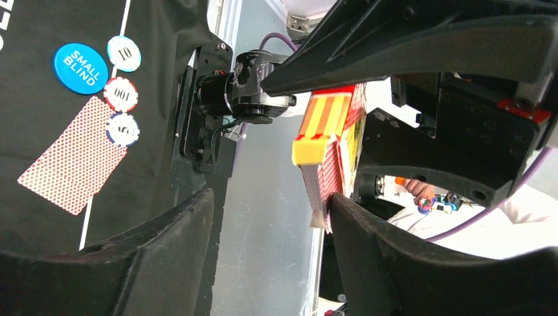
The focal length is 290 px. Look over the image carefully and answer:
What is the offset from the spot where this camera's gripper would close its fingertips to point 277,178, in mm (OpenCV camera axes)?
(10, 22, 480)

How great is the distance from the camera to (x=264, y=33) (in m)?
0.58

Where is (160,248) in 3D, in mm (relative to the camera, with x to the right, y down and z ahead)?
(-33, 25, 81)

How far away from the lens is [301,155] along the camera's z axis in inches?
4.73

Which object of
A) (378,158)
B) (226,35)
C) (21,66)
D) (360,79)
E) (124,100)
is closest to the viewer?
(360,79)

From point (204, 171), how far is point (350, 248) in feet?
1.18

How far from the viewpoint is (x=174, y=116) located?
15.52 inches

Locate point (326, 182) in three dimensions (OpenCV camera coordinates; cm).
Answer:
(2.4, 1.0, 13.0)

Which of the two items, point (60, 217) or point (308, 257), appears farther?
point (308, 257)

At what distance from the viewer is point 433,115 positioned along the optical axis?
18.3cm

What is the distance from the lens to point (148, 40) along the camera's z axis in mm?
355

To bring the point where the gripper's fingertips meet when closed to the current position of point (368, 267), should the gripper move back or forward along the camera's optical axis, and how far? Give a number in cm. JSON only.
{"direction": "back", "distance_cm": 6.3}

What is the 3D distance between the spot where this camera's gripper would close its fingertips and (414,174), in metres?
0.10

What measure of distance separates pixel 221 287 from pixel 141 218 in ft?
0.67

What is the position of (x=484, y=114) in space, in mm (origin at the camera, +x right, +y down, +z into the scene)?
(106, -23, 142)

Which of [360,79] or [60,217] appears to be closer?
[360,79]

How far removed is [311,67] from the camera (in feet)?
0.49

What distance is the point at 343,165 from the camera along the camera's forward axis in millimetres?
141

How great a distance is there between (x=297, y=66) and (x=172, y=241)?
109mm

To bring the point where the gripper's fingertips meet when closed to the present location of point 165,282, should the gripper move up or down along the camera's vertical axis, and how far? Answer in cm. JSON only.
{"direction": "down", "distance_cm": 1.9}

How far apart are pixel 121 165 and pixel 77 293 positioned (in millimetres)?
314

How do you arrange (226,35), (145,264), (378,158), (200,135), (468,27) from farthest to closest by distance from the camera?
(226,35)
(200,135)
(378,158)
(468,27)
(145,264)

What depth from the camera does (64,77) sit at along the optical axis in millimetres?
277

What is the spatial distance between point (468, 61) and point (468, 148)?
71 millimetres

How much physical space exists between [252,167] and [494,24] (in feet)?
1.55

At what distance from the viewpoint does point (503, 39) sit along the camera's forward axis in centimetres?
9.8
